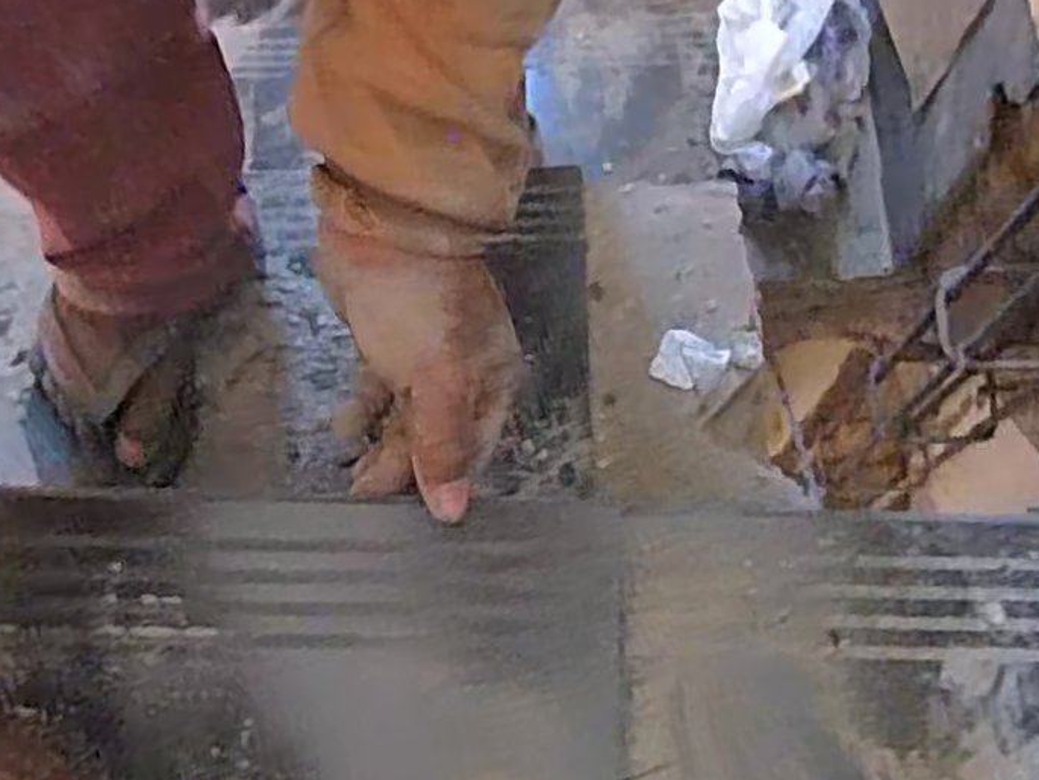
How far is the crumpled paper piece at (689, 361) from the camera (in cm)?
66.0
